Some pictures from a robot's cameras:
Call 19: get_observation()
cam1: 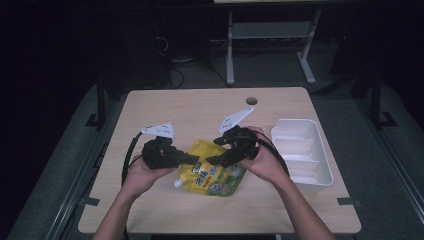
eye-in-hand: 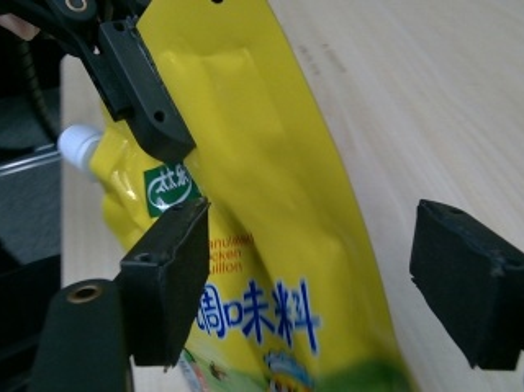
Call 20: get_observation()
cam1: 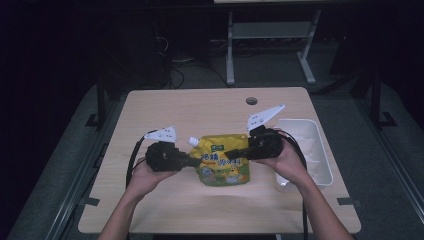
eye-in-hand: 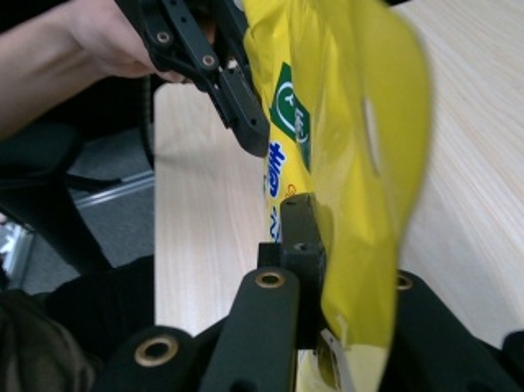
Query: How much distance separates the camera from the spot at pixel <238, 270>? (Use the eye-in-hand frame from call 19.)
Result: Around 13.8 cm
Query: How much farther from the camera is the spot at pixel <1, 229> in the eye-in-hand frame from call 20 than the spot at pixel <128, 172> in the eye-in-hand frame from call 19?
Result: 119.4 cm
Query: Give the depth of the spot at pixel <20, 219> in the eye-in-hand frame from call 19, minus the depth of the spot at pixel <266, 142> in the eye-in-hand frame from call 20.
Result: 88.9 cm
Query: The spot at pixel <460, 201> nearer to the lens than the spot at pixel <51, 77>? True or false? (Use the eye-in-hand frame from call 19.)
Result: True
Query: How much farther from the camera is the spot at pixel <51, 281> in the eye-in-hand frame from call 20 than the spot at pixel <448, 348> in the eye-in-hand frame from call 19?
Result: 97.9 cm
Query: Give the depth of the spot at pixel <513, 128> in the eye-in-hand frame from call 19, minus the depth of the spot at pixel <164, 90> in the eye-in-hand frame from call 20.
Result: -21.8 cm
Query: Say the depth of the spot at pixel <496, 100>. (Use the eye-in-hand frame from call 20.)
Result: Around 34.7 cm
